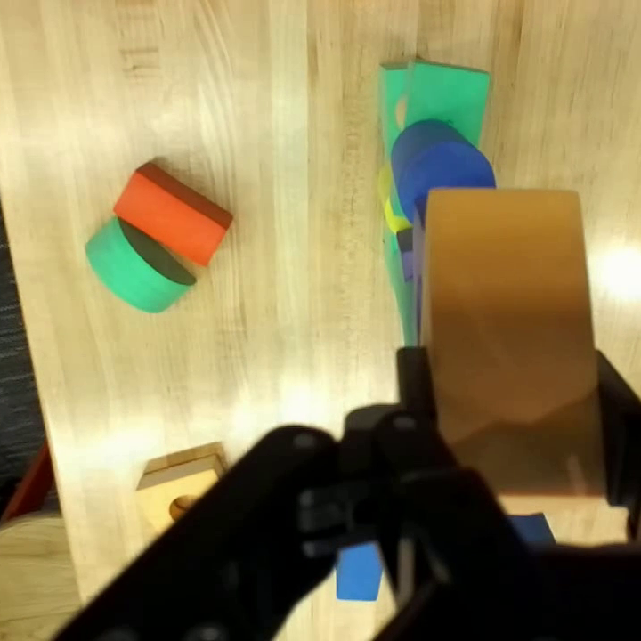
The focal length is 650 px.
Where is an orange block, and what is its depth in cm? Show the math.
Pixel: (161, 206)
Edges: (126, 184), (219, 242)
Span in pixels = √((219 - 126)² + (242 - 184)²) = 110 px
True span ≈ 7.5 cm
Depth = focal length × true span / span in pixels = 650 × 7.5 / 110 = 44.3 cm
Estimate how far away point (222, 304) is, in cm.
54.6
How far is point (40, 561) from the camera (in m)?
1.013
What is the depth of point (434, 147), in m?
0.252
